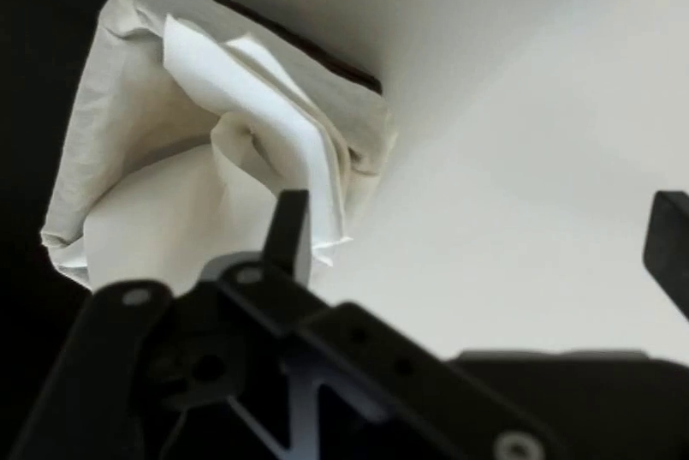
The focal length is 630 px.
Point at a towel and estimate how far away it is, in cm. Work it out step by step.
Position in the image: (157, 180)
Opposite edges: (71, 116), (365, 204)
Apparent span = sqrt((365 - 71)^2 + (204 - 116)^2) = 307 px
True span ≈ 15.0 cm
Depth = focal length * true span / apparent span = 630 * 15.0 / 307 = 30.8 cm
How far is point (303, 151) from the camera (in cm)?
27.1
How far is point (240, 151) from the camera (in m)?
0.312
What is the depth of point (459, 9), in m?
0.325
